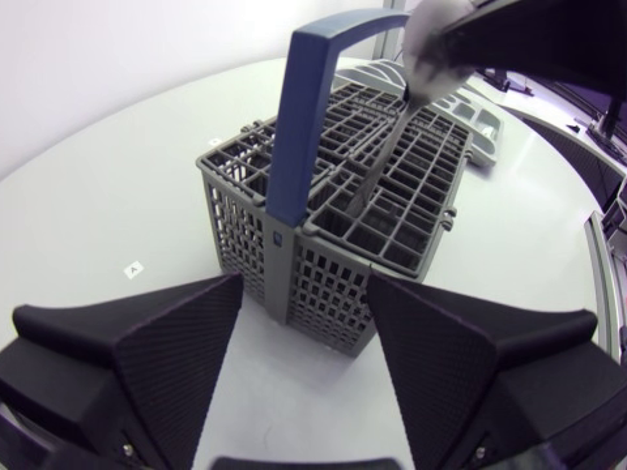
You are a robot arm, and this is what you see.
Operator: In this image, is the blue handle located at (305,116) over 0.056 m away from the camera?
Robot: Yep
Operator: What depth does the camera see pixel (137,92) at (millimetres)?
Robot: Roughly 482 mm.
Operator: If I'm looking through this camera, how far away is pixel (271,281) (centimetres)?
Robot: Maybe 18.2 cm.
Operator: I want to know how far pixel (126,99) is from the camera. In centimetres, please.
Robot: Looks like 46.8 cm.
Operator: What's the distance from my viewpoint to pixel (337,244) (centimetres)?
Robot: Pixel (337,244) sits about 13.4 cm away.
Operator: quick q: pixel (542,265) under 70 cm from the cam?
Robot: Yep
